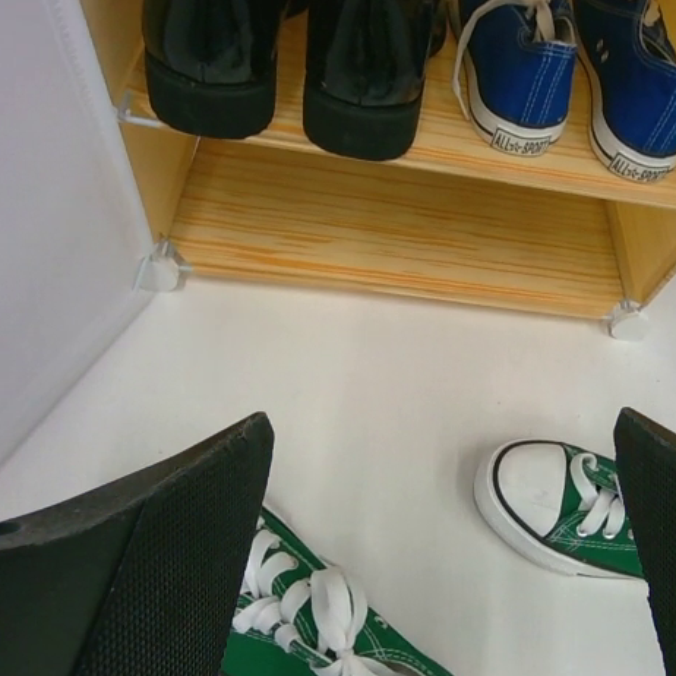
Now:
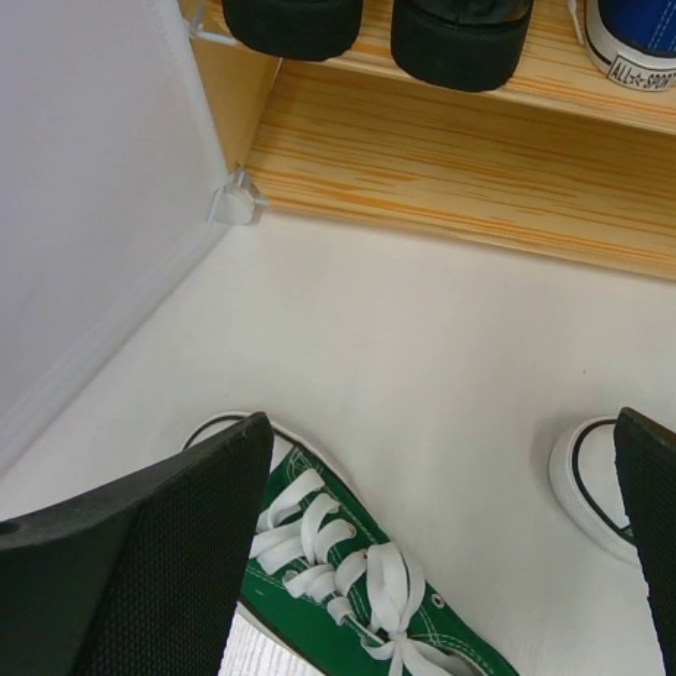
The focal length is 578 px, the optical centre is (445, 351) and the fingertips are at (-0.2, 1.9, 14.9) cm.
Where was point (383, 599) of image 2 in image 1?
[329, 620]
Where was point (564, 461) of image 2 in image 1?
[486, 482]
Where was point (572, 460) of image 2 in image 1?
[493, 479]
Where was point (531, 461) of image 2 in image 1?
[457, 485]
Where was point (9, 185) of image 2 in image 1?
out of view
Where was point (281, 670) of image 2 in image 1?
out of view
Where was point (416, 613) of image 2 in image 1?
[361, 631]
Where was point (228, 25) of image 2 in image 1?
[154, 110]
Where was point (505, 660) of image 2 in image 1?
[446, 670]
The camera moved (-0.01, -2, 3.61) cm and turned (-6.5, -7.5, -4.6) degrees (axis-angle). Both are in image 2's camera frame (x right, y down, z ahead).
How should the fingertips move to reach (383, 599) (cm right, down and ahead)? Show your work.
Match in image 1: (329, 620)
Lens distortion: small
With the camera's turn undone = (329, 620) rotated by (6.5, 7.5, 4.6) degrees = (392, 533)
Shift in y = 533 − 599 = -66 px
Pixels from centre = 533 − 351 = 182 px
Depth = (focal length × move down − pixels from centre × move ahead) / shift = (578 × (-2) − 182 × 3.61) / (-66) = (-1156 − 657.02) / (-66) = -1813.02 / (-66) = 27.5 cm
Right of the camera = (x − centre x) × depth / focal length = (383 − 445) × 27.5 / 578 = -2.9 cm
Down from the camera = (y − centre y) × depth / focal length = (599 − 351) × 27.5 / 578 = 11.8 cm
From the fingertips = (right, down, depth) − fingertips = (-2.9, 11.8, 27.5) − (-0.2, 1.9, 14.9) = (-2.7, 9.9, 12.6) cm
Is that point where the fingertips would close? no
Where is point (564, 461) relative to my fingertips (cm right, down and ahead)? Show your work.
Match in image 1: (486, 482)
Lens distortion: small
With the camera's turn undone = (486, 482) rotated by (6.5, 7.5, 4.6) degrees = (554, 422)
Shift in y = 422 − 461 = -39 px
Pixels from centre = 422 − 351 = 71 px
Depth = (focal length × move down − pixels from centre × move ahead) / shift = (578 × (-2) − 71 × 3.61) / (-39) = (-1156 − 256.31) / (-39) = -1412.31 / (-39) = 36.2 cm
Right of the camera = (x − centre x) × depth / focal length = (564 − 445) × 36.2 / 578 = 7.5 cm
Down from the camera = (y − centre y) × depth / focal length = (461 − 351) × 36.2 / 578 = 6.9 cm
From the fingertips = (right, down, depth) − fingertips = (7.5, 6.9, 36.2) − (-0.2, 1.9, 14.9) = (7.7, 5.0, 21.3) cm
Is that point where the fingertips would close? no
